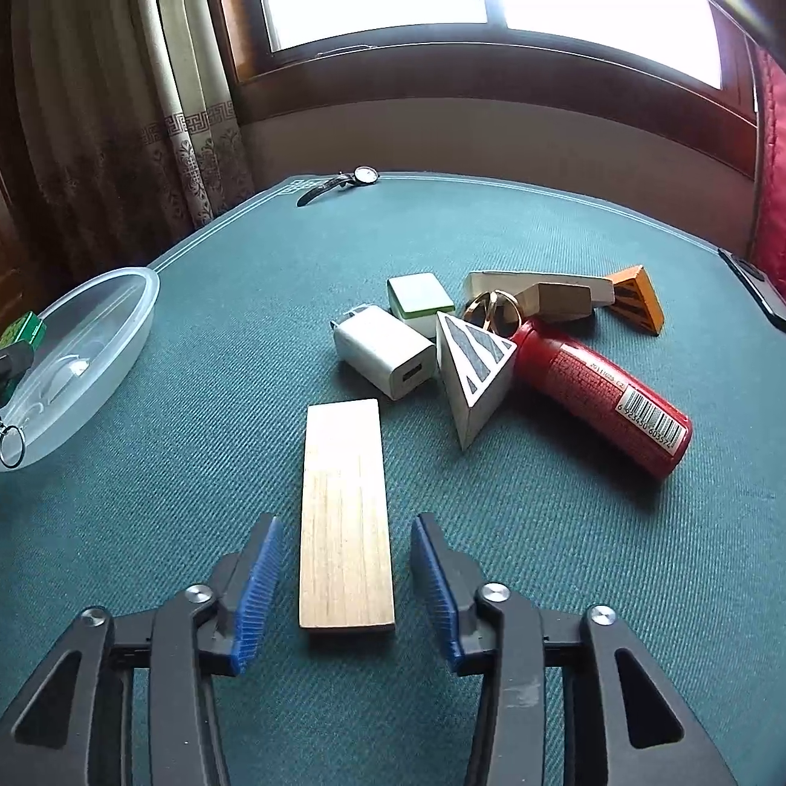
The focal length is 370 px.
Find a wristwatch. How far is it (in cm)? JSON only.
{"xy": [347, 178], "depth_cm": 40.3}
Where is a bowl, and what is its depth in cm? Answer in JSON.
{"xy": [129, 338], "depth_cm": 19.6}
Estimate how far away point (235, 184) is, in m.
0.705
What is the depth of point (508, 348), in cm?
14.3
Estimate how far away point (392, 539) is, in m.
0.133
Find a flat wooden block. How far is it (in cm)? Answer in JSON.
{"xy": [344, 484], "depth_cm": 13.2}
